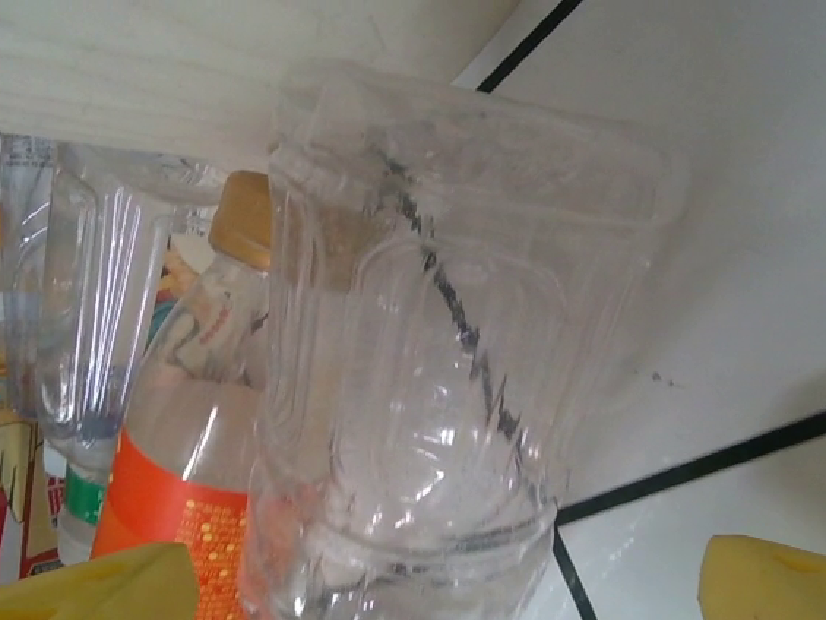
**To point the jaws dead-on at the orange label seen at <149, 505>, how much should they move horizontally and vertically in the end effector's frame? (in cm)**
left by 7.6 cm, down by 2.8 cm

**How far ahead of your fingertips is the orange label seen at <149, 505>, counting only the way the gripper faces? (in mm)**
~48 mm

